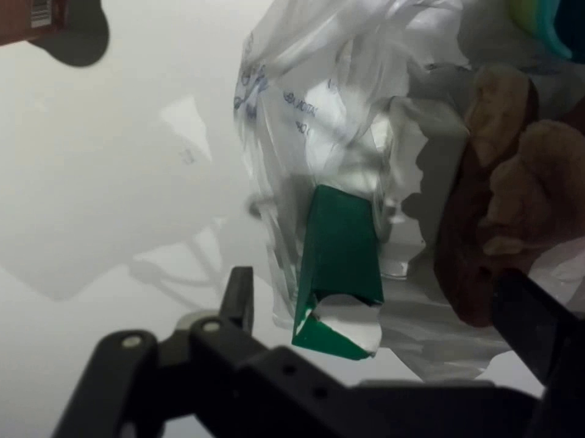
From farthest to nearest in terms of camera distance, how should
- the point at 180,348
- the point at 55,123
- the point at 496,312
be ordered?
1. the point at 55,123
2. the point at 496,312
3. the point at 180,348

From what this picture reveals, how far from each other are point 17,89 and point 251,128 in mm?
177

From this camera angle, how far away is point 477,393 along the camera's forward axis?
0.309 feet

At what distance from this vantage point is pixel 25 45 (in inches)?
10.48

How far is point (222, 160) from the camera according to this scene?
0.294m

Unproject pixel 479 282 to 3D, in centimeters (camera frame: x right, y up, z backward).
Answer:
(8.8, -3.0, -21.0)

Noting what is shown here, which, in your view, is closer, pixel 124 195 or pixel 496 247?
pixel 496 247

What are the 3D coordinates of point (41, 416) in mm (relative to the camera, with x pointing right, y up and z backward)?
(-261, -206, -462)

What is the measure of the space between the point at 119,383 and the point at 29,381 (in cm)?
42.4

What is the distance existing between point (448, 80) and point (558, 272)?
143 millimetres

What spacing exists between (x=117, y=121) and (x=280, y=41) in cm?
14.6

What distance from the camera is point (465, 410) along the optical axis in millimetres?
89

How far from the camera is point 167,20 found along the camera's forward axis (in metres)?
0.252

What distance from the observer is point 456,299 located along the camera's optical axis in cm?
22.7

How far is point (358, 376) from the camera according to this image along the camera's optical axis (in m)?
0.393

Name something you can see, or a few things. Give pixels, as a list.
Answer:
- barcode (41, 13)

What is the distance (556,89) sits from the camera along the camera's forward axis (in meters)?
0.237

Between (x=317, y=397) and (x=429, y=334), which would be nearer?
(x=317, y=397)
